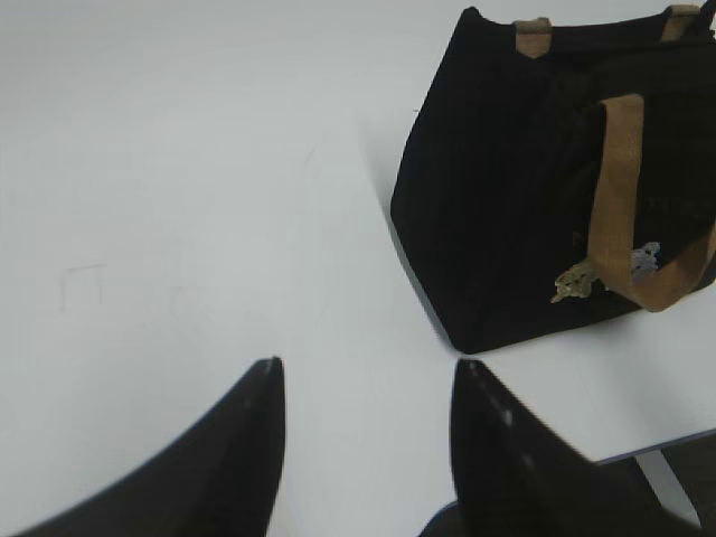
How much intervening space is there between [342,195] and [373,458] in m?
0.211

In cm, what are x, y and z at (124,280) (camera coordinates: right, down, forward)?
(-15.9, 2.0, 37.7)

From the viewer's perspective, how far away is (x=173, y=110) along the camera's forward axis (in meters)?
0.489

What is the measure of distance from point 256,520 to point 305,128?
429 millimetres

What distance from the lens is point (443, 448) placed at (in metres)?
0.343

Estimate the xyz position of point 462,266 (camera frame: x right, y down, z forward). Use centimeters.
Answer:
(6.9, 1.1, 36.2)

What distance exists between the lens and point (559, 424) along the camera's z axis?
0.360 meters

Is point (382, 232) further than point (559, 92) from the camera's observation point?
Yes

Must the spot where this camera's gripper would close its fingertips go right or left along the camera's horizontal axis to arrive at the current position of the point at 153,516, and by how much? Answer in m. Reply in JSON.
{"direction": "left", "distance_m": 0.026}

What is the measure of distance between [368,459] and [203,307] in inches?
5.82

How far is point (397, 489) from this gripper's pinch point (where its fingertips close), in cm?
23.2

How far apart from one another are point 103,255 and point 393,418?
0.750ft

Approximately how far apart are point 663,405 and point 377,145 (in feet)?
0.980

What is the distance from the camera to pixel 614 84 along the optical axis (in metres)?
0.297

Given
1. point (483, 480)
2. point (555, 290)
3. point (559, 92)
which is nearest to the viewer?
point (483, 480)

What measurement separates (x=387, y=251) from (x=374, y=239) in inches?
0.55

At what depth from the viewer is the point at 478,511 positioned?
0.098m

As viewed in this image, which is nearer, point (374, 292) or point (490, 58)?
point (490, 58)

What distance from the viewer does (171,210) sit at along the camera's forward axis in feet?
1.377

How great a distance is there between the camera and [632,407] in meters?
0.376

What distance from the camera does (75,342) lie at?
34.5cm

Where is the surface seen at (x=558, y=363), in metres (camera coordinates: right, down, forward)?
(0.142, 0.080, 0.391)

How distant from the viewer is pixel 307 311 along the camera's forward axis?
15.15 inches

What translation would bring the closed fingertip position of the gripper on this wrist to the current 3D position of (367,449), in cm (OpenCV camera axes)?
(0.3, 8.5, 21.5)

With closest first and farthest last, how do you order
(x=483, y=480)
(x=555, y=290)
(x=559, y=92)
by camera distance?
(x=483, y=480) < (x=559, y=92) < (x=555, y=290)

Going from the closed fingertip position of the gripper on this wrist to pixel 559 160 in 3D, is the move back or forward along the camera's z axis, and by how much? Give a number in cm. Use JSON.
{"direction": "forward", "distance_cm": 17.0}
